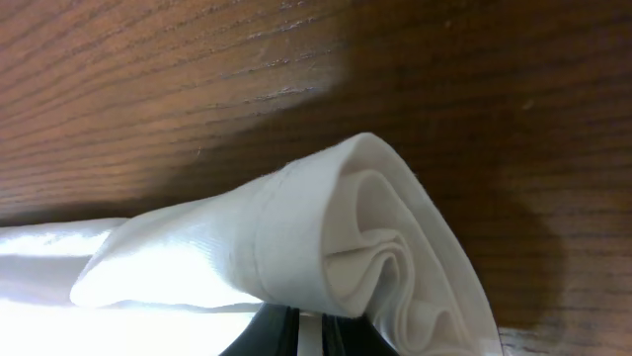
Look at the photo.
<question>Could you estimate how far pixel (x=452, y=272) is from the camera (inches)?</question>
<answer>2.9 inches</answer>
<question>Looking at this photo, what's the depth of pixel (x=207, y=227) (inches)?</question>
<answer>3.1 inches</answer>
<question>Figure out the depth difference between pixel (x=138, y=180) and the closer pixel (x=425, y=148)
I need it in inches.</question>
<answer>1.5 inches</answer>
